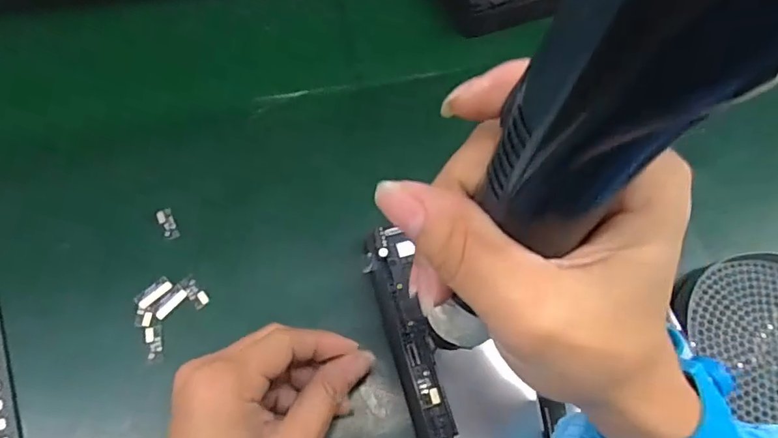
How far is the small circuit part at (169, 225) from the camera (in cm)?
31.9
